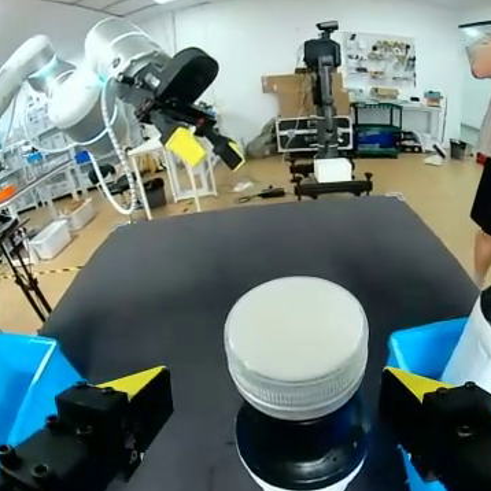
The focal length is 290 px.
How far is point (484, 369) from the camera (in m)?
0.15
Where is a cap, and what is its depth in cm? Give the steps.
Position in the image: (296, 331)
Edges: (225, 349), (366, 349)
Size in pixels = 366 - 225 = 141 px
True size ≈ 3.7 cm
Distance = focal length × true size / size in pixels = 290 × 3.7 / 141 = 7.6 cm
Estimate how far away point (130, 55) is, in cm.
26.9
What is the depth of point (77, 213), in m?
2.47
